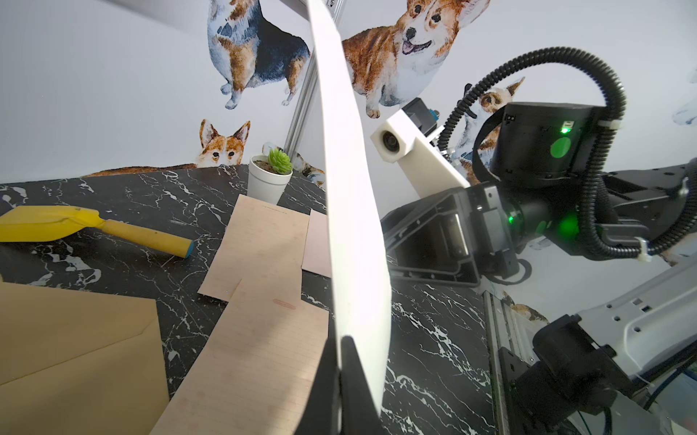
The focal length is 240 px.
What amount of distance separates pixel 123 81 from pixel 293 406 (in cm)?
52.6

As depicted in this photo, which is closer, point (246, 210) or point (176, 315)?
point (176, 315)

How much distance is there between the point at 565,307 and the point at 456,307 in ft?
0.947

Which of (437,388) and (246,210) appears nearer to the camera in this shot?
(437,388)

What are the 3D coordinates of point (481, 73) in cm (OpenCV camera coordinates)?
(32.1, -29.9, 55.7)

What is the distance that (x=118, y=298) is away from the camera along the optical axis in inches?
10.30

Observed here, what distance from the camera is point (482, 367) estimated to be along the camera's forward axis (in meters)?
0.419

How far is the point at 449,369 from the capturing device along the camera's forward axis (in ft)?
1.261

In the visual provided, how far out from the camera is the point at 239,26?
0.516 meters

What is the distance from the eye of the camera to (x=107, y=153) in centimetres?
43.3

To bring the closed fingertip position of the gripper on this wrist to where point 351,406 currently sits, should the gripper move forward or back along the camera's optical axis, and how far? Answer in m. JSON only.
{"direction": "back", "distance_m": 0.033}

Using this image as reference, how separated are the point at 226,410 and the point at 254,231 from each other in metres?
0.252

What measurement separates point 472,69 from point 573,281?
1.698ft

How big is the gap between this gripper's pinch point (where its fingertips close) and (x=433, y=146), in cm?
15.5

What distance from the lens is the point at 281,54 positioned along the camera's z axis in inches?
25.04

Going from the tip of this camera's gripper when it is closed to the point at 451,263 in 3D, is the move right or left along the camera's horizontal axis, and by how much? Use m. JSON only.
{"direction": "right", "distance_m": 0.073}

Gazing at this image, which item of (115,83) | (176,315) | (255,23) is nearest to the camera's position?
(176,315)

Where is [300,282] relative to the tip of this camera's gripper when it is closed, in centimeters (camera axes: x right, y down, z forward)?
(-6.7, 5.9, 30.8)

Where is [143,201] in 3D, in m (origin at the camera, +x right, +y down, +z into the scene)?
(-0.334, -0.018, 0.412)

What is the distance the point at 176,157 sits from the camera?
0.543 m

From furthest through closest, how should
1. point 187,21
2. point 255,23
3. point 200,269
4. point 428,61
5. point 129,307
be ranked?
point 428,61 > point 255,23 > point 187,21 > point 200,269 > point 129,307

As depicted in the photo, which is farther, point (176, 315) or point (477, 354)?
point (477, 354)

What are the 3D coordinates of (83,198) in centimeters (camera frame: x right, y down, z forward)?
(-38.6, -1.9, 36.4)

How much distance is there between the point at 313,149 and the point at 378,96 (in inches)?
10.34

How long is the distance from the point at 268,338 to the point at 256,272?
0.108m

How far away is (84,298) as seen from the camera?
254 mm

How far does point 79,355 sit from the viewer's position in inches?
8.64
